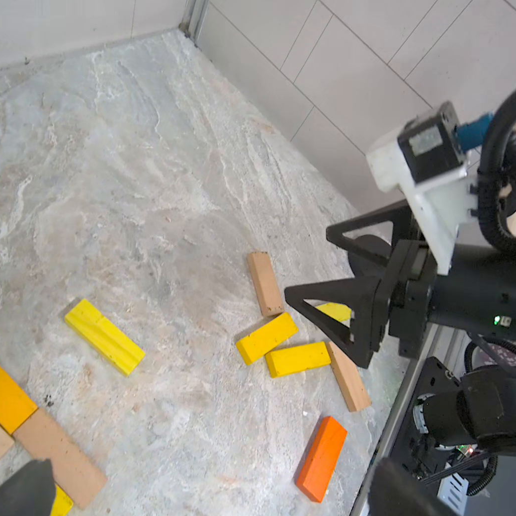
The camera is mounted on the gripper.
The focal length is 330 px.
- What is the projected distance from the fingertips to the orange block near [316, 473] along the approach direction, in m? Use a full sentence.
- The axial distance from the jaws to the orange block near [316, 473] is 0.180 m.
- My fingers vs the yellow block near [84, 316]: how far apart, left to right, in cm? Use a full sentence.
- The left-right offset of the yellow block near [84, 316] with respect to the end effector is 13.4 cm to the left.
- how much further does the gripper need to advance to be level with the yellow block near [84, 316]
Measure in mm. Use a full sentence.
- Depth-wise, along the approach, the yellow block near [84, 316] lies in front of the fingers by 236 mm.
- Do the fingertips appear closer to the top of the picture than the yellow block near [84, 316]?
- No.
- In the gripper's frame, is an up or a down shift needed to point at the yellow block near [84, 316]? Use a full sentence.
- In the end effector's frame, pointing straight at the yellow block near [84, 316] requires the gripper to move down.
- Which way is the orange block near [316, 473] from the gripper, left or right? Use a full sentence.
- Aligning the TCP with the orange block near [316, 473] requires a shift to the right.
